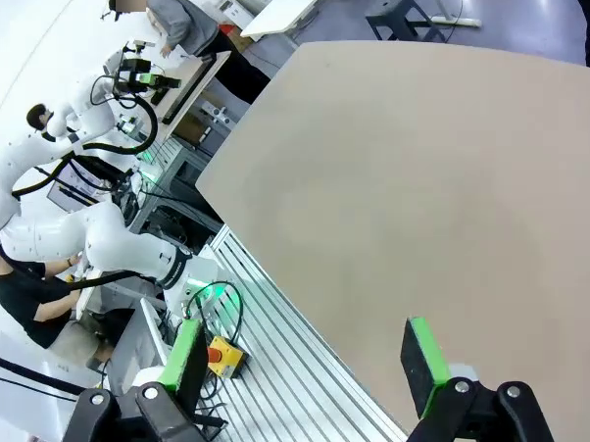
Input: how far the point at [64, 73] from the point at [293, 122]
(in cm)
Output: Approximately 366.8 centimeters.
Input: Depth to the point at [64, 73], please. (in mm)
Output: The point at [64, 73] sits about 3115 millimeters away.
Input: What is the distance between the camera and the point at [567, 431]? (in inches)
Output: I'd say 9.4 inches.
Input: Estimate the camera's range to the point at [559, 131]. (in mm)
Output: 396 millimeters from the camera.
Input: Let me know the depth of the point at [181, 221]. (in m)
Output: 2.424 meters, roughly.
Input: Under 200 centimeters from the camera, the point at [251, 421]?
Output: yes
